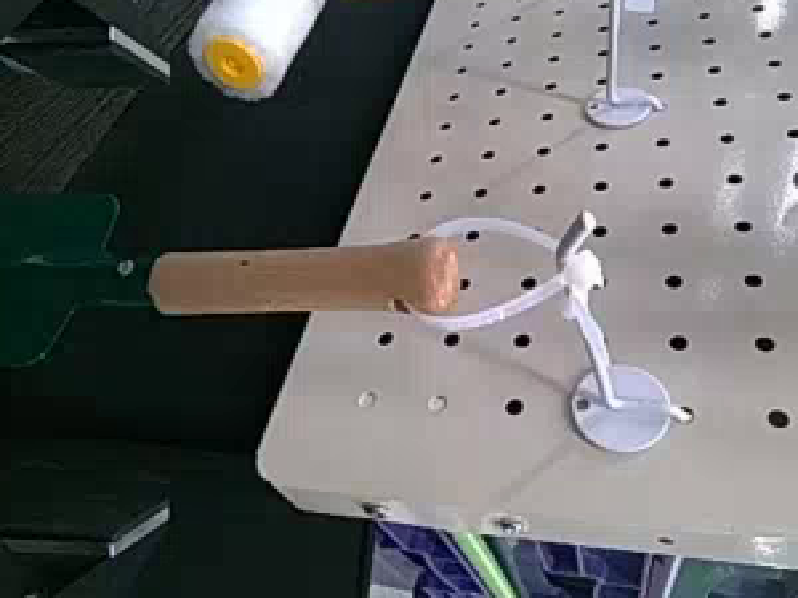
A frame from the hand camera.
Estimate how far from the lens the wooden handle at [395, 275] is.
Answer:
Approx. 140 millimetres.
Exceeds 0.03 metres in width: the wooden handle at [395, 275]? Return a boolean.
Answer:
False
